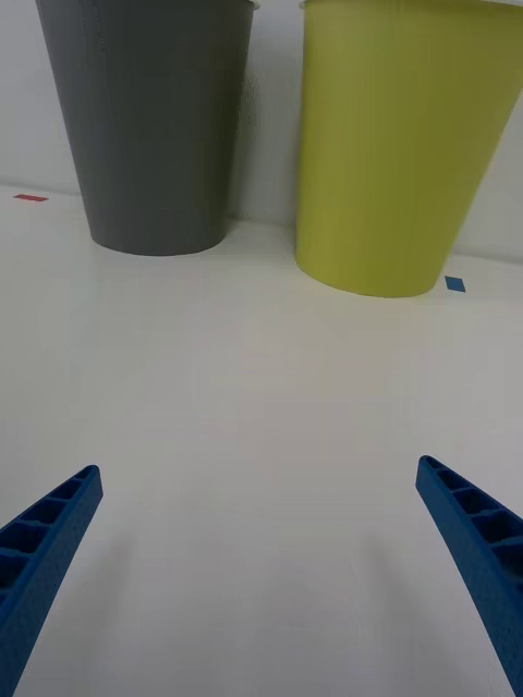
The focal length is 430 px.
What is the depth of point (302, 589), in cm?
17.6
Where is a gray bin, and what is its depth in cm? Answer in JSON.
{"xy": [154, 120], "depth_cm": 37.5}
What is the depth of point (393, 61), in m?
0.304
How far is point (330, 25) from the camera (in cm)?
31.8
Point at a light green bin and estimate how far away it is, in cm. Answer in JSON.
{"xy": [403, 142], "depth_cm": 33.3}
